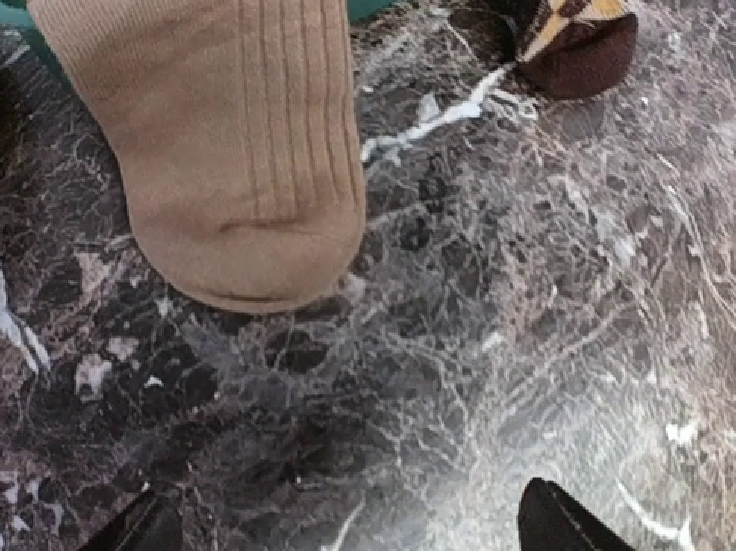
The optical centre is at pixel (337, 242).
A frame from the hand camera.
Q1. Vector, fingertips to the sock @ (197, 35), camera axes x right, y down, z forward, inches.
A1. -1.5, -4.2, 1.1

